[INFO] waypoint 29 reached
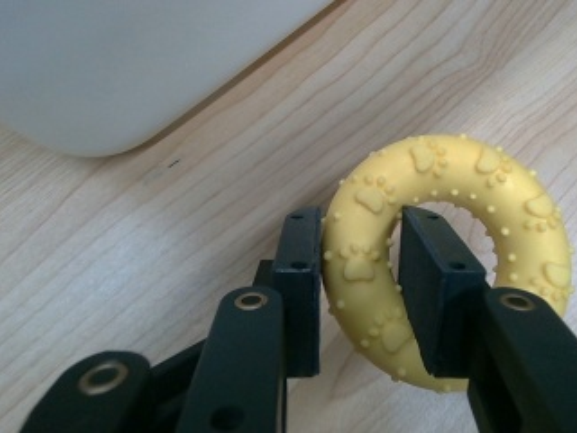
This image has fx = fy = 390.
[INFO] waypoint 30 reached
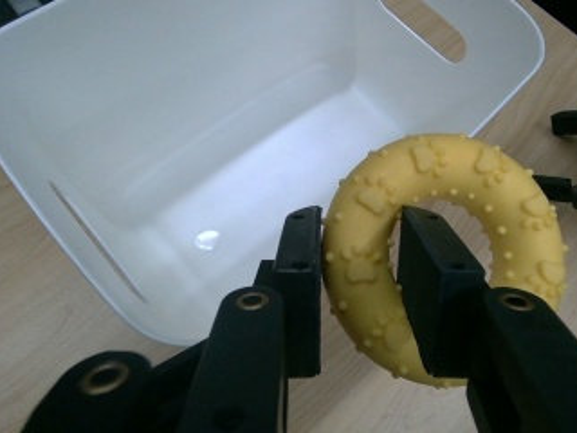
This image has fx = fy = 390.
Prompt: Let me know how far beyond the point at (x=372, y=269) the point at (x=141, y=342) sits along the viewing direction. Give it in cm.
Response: The depth of the point at (x=141, y=342) minus the depth of the point at (x=372, y=269) comes out to 19.1 cm.

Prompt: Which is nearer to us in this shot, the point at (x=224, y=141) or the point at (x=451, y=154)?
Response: Looking at the point at (x=224, y=141) and the point at (x=451, y=154), the camera sits closer to the point at (x=451, y=154).

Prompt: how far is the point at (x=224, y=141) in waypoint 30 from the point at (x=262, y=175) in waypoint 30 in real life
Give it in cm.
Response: The Euclidean distance from the point at (x=262, y=175) in waypoint 30 to the point at (x=224, y=141) in waypoint 30 measures 4.4 cm.

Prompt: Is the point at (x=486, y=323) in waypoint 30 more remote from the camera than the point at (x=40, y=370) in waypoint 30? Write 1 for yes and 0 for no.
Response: 0

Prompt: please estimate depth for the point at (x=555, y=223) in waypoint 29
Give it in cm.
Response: Along the camera's viewing axis, the point at (x=555, y=223) in waypoint 29 is 8.6 cm out.

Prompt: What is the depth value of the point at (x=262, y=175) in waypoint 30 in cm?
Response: The distance from the camera to the point at (x=262, y=175) in waypoint 30 is 32.5 cm.

